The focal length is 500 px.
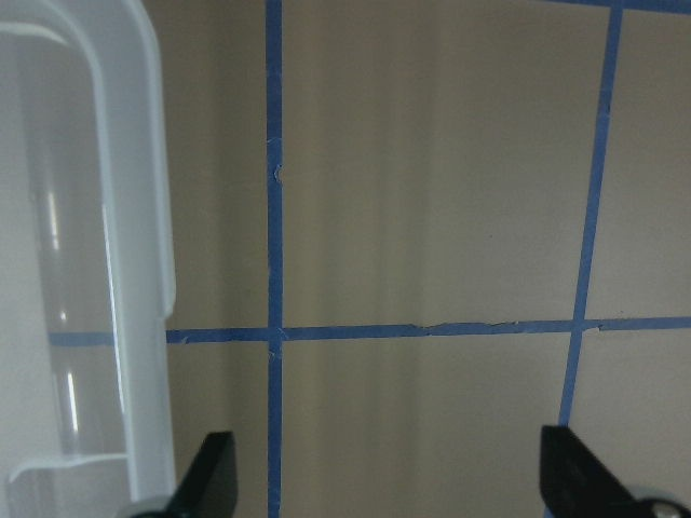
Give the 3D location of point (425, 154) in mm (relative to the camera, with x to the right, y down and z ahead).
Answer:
(54, -72, 349)

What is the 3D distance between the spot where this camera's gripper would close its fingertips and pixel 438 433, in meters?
0.264

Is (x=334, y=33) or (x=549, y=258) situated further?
(x=549, y=258)

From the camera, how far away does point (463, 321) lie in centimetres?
38.4

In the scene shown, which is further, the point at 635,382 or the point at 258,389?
the point at 635,382

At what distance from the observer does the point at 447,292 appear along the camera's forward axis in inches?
14.81

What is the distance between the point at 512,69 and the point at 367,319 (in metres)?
0.202

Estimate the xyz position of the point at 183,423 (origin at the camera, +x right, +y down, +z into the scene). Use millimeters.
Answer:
(-120, 120, 366)

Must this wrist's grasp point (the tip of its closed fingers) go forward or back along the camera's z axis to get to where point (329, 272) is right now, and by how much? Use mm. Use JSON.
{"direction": "forward", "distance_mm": 197}

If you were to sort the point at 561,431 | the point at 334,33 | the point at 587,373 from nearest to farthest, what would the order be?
the point at 561,431 < the point at 334,33 < the point at 587,373

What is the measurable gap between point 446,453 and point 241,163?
280 mm

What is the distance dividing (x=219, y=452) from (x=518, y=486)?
1.237ft

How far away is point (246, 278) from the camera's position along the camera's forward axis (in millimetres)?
348

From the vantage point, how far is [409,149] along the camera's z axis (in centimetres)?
34.6

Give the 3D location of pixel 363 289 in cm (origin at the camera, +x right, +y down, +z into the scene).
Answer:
(1.1, 2.2, 36.4)

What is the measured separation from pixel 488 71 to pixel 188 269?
0.801ft

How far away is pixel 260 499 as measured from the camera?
392 mm

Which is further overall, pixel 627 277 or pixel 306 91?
pixel 627 277

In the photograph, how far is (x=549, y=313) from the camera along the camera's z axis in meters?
0.394

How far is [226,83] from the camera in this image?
0.317 m

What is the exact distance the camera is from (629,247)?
15.44 inches

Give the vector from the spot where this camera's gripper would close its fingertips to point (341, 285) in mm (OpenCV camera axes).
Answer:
(-16, -39, 201)

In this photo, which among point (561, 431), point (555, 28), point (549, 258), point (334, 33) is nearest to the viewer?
point (561, 431)

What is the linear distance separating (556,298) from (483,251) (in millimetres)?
75

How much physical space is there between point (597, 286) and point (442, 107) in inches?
7.48

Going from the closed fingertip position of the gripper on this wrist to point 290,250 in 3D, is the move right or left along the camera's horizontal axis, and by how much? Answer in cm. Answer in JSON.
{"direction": "left", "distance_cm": 5.1}

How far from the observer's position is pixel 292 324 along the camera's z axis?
36.2 centimetres
